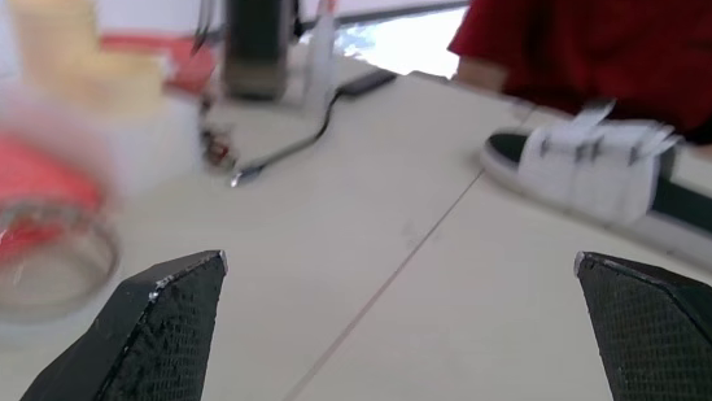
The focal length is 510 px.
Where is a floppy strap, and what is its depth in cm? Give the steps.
Pixel: (590, 165)
Opposite edges: (529, 135), (656, 183)
Size in pixels = √((656 - 529)² + (183 - 135)²) = 136 px
Actual size ≈ 10.5 cm
Depth = focal length · actual size / size in pixels = 510 · 10.5 / 136 = 39.4 cm
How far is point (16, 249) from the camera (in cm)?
29.0
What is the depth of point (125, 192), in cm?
36.2
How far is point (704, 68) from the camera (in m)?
0.78
